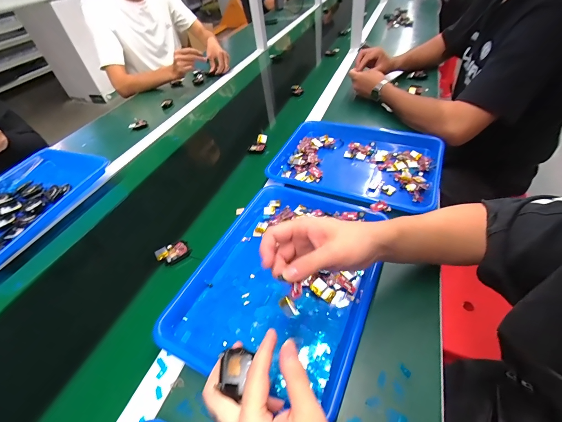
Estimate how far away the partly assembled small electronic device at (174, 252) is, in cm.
49.3
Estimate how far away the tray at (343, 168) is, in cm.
60.6
